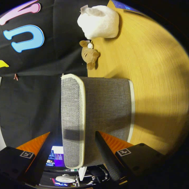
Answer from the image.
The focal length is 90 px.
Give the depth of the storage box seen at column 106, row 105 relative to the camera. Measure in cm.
It's 18.0 centimetres away.
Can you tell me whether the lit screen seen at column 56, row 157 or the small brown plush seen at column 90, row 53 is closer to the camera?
I'd say the small brown plush.
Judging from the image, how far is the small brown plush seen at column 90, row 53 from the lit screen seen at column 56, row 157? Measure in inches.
The distance is about 49.4 inches.
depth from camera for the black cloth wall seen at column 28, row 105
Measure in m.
Estimated at 0.840 metres.
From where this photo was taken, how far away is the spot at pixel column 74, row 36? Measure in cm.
47.3 centimetres from the camera.
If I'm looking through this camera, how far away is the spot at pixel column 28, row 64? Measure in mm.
Its depth is about 729 millimetres.
